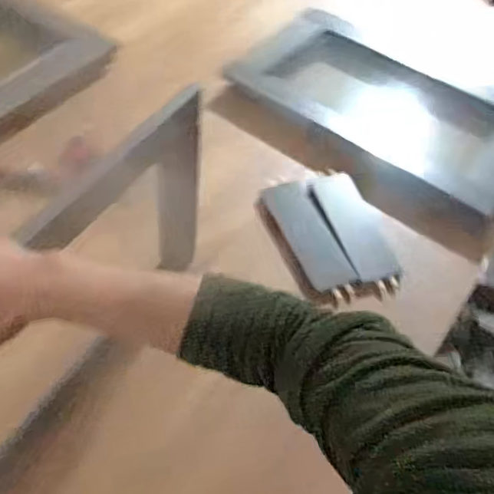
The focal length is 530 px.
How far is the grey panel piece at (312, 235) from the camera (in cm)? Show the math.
Edge pixels: (271, 187), (335, 304)
Real size ≈ 19.6 cm
Apparent size = √((335 − 271)² + (304 − 187)²) = 133 px
Depth = focal length × real size ÷ apparent size = 530 × 19.6 ÷ 133 = 78.1 cm
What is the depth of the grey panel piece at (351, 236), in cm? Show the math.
Edge pixels: (329, 174), (381, 298)
Real size ≈ 19.9 cm
Apparent size = √((381 − 329)² + (298 − 174)²) = 134 px
Depth = focal length × real size ÷ apparent size = 530 × 19.9 ÷ 134 = 78.7 cm
